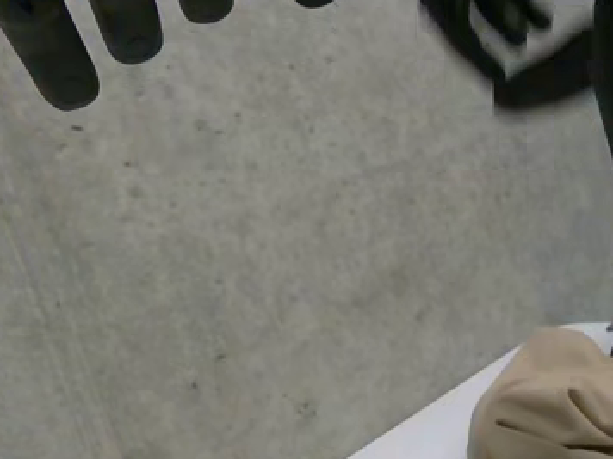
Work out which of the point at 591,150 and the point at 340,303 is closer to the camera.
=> point at 340,303
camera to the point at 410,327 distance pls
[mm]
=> 842
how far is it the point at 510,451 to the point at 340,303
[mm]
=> 362
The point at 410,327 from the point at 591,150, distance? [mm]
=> 508
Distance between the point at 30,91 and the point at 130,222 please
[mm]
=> 147
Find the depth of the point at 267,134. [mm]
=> 764
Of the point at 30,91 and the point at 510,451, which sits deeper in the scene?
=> point at 30,91
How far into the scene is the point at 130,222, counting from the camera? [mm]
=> 663
